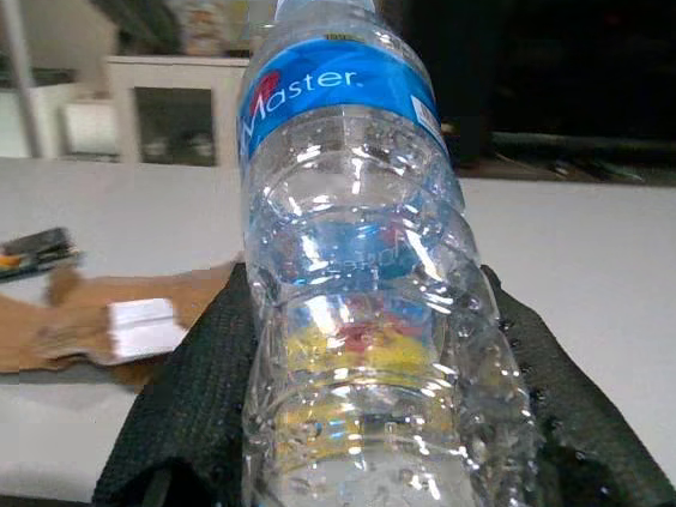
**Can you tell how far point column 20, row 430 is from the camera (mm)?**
271 mm

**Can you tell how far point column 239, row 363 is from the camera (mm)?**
66 mm

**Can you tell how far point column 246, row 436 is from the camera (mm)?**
62 mm

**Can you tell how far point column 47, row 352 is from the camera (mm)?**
316 mm

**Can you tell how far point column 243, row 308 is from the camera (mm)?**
76 mm

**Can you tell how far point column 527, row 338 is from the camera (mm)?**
73 mm

